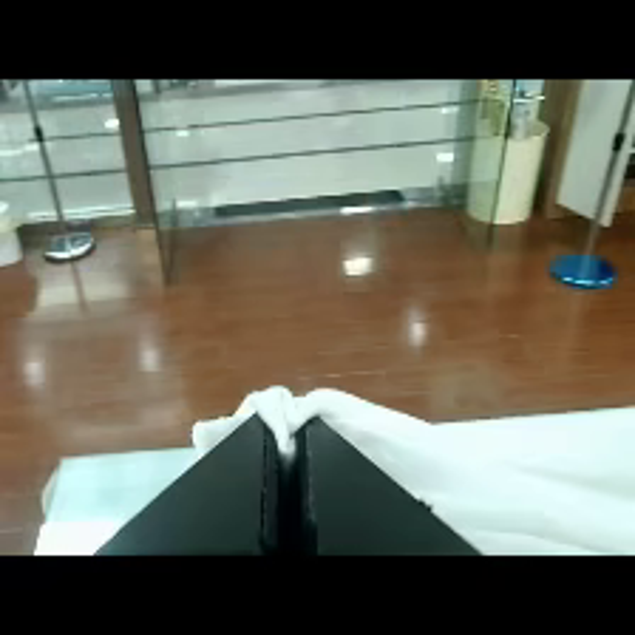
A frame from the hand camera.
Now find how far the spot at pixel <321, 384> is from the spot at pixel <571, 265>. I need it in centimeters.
101.4
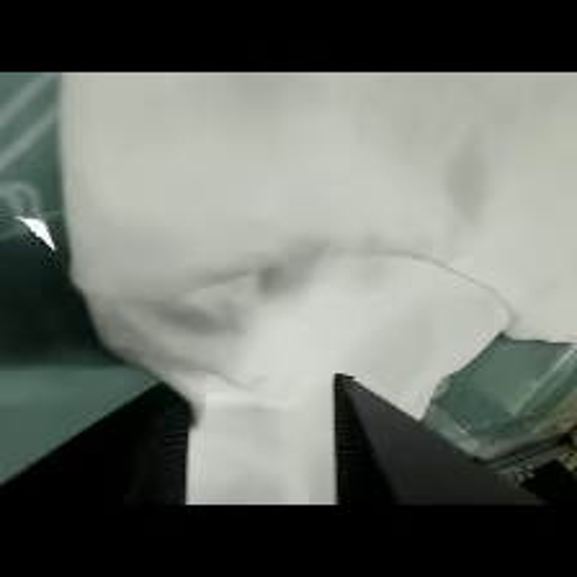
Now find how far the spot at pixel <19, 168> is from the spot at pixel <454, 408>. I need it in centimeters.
30.5
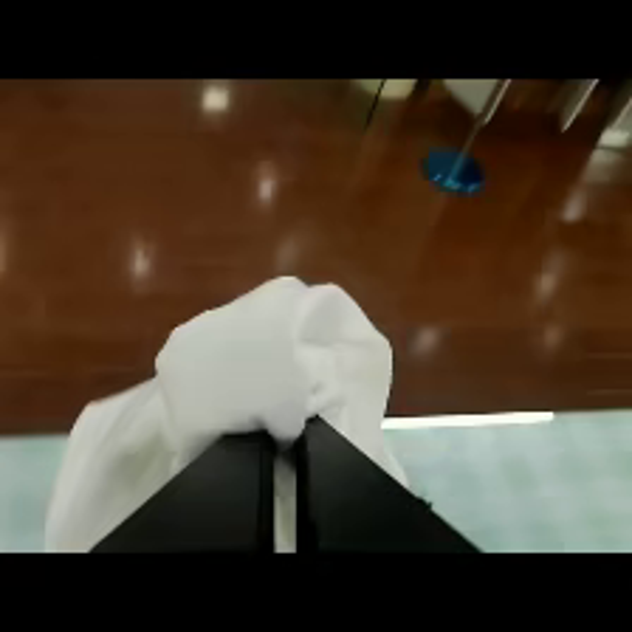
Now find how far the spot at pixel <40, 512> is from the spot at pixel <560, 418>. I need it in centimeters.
62.4
